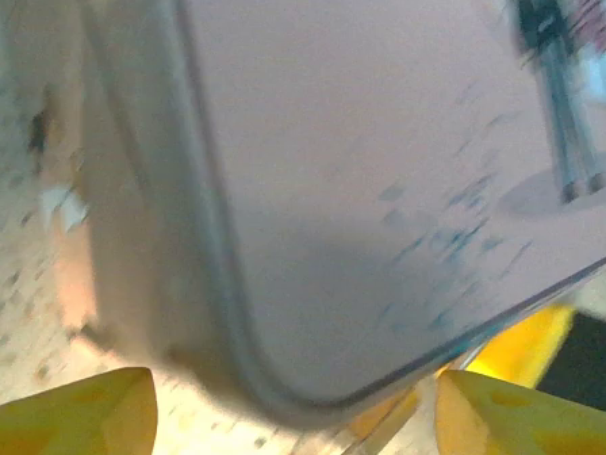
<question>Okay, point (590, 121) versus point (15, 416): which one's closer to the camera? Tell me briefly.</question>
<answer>The closer one is point (15, 416).</answer>
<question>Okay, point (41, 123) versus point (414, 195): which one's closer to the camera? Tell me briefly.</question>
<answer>The closer one is point (414, 195).</answer>
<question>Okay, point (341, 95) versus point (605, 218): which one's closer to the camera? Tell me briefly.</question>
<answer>The closer one is point (341, 95).</answer>
